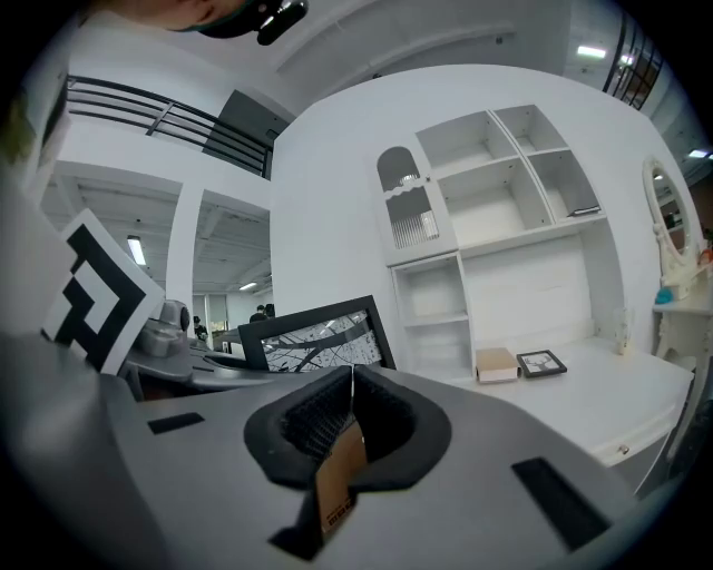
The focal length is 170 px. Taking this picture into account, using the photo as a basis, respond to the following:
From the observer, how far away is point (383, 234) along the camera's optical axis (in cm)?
72.6

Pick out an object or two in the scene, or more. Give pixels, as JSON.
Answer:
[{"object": "small brown tag", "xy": [340, 480]}]

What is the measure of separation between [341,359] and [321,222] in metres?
1.308

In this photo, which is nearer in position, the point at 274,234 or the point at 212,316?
the point at 274,234

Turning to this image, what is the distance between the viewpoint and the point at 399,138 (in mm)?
688

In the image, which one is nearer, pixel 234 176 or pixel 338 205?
pixel 338 205

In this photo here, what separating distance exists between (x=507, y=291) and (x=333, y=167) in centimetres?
152.7

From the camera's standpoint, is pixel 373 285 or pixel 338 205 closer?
pixel 373 285

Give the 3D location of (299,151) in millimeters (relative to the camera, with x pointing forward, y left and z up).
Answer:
(1602, 657, 1509)

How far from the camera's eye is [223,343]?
78.7cm

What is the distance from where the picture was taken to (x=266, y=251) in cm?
323.6

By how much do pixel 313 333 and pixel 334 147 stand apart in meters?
1.736

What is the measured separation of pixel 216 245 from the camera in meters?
2.518

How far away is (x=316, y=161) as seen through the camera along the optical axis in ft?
4.624

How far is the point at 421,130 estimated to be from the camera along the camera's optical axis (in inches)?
25.05

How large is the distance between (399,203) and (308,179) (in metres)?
1.195

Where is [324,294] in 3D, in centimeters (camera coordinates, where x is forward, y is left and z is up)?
(124.8, 23.5, -9.2)

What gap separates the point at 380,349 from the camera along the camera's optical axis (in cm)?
19.0
